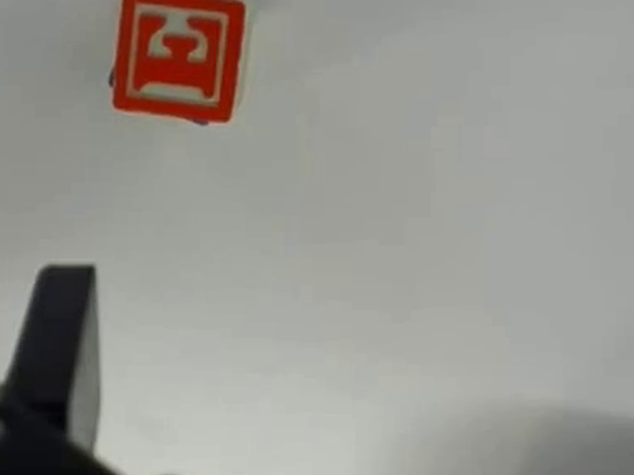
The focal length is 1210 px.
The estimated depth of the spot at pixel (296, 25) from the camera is 340mm.
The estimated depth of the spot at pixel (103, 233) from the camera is 361mm.
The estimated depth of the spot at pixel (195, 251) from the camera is 360mm.
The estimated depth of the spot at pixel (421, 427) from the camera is 372mm.
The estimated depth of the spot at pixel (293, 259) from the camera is 360mm.
